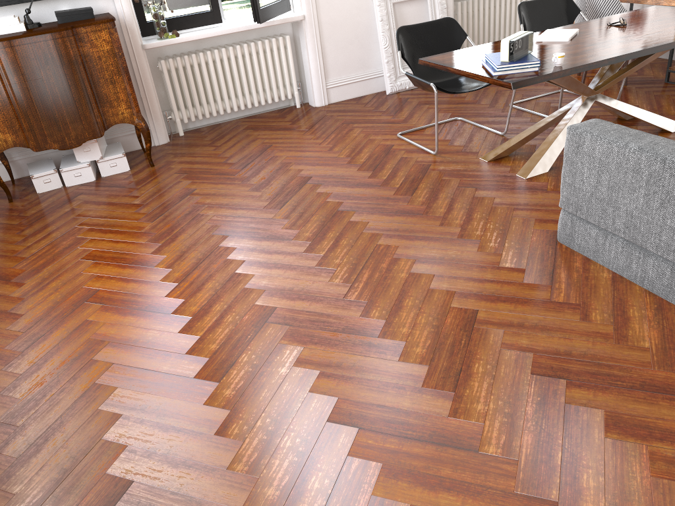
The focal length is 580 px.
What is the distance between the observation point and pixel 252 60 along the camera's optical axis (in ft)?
19.1

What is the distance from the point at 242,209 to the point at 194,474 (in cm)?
228

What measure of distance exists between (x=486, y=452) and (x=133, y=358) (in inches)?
64.8

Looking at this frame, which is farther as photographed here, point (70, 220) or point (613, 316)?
point (70, 220)

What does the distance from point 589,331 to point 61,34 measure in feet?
13.5

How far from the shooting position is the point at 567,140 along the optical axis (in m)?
2.91

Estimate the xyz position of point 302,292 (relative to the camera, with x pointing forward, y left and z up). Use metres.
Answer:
(3.06, 0.18, -0.14)

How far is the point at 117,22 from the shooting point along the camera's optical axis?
16.5 feet

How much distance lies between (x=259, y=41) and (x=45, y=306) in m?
3.56

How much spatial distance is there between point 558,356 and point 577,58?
2070 millimetres

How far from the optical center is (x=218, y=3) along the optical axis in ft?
18.2

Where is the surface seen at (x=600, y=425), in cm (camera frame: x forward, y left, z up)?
(208, -93, -57)

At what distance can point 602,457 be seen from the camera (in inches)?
77.1

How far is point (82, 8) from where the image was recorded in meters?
4.64

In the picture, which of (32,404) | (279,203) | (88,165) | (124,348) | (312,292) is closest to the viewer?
(32,404)

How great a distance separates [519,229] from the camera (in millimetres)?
3359

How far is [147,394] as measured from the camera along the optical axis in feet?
8.21

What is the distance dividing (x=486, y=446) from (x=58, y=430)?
1.69 metres

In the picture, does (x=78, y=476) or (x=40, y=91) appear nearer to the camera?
(x=78, y=476)

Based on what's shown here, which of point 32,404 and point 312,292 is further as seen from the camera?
point 312,292

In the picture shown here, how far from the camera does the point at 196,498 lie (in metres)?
2.01

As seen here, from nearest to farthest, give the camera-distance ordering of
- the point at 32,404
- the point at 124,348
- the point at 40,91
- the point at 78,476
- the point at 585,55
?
the point at 78,476
the point at 32,404
the point at 124,348
the point at 585,55
the point at 40,91

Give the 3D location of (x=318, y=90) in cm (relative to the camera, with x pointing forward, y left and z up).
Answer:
(602, 20, 180)
